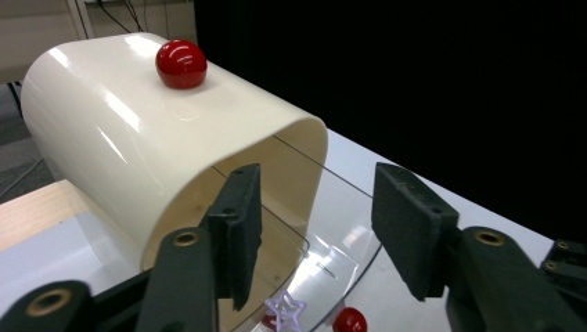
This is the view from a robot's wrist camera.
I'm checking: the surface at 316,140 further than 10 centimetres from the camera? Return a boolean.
True
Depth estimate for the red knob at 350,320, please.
14.5 centimetres
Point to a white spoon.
Can't see any white spoon
